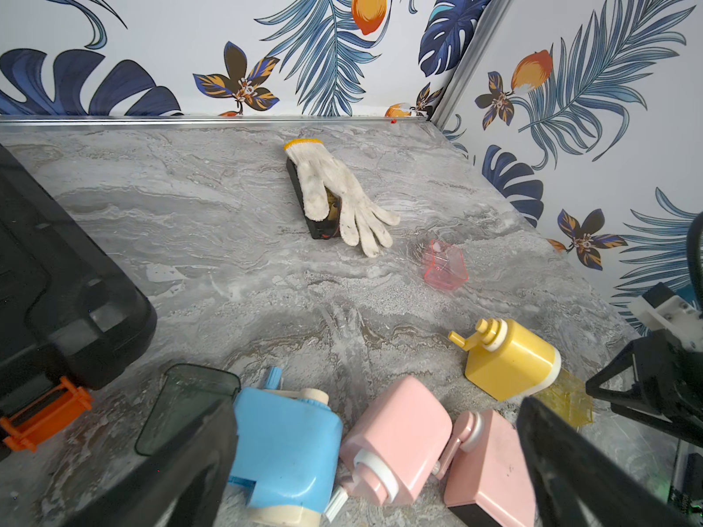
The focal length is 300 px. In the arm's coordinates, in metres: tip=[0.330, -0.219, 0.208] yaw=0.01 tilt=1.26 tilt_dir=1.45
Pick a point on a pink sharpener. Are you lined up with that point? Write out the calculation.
Pink sharpener: at (396, 442)
Going straight down, the gripper lands at: (298, 482)
Offset right in the picture ≈ 0.060 m
Offset up in the picture ≈ 0.021 m
Picture right, in the arm's axes = (cos(yaw), sin(yaw)) = (cos(0.01), sin(0.01)) = (1.000, 0.010)
Picture up, in the arm's axes = (-sin(yaw), cos(yaw)) = (-0.010, 1.000)
Move = offset right × picture right + offset up × picture up = 0.060 × (1.000, 0.010) + 0.021 × (-0.010, 1.000) = (0.060, 0.022) m
New position = tip + move = (0.330, -0.219) + (0.060, 0.022) = (0.390, -0.197) m
Length of the move = √(0.060² + 0.022²) = 0.064 m
Lined up (within 0.02 m)? 0.064 ≥ 0.02, so no
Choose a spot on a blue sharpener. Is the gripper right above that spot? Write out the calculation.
Blue sharpener: at (282, 447)
Going straight down, the gripper lands at: (298, 482)
Offset right in the picture ≈ -0.014 m
Offset up in the picture ≈ 0.017 m
Picture right, in the arm's axes = (cos(yaw), sin(yaw)) = (cos(0.01), sin(0.01)) = (1.000, 0.010)
Picture up, in the arm's axes = (-sin(yaw), cos(yaw)) = (-0.010, 1.000)
Move = offset right × picture right + offset up × picture up = -0.014 × (1.000, 0.010) + 0.017 × (-0.010, 1.000) = (-0.014, 0.017) m
New position = tip + move = (0.330, -0.219) + (-0.014, 0.017) = (0.316, -0.202) m
Length of the move = √((-0.014)² + 0.017²) = 0.022 m
Lined up (within 0.02 m)? 0.022 ≥ 0.02, so no
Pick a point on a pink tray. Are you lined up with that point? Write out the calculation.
Pink tray: at (445, 267)
Going straight down, the gripper lands at: (298, 482)
Offset right in the picture ≈ 0.184 m
Offset up in the picture ≈ 0.262 m
Picture right, in the arm's axes = (cos(yaw), sin(yaw)) = (cos(0.01), sin(0.01)) = (1.000, 0.010)
Picture up, in the arm's axes = (-sin(yaw), cos(yaw)) = (-0.010, 1.000)
Move = offset right × picture right + offset up × picture up = 0.184 × (1.000, 0.010) + 0.262 × (-0.010, 1.000) = (0.181, 0.264) m
New position = tip + move = (0.330, -0.219) + (0.181, 0.264) = (0.511, 0.045) m
Length of the move = √(0.181² + 0.264²) = 0.320 m
Lined up (within 0.02 m)? 0.320 ≥ 0.02, so no
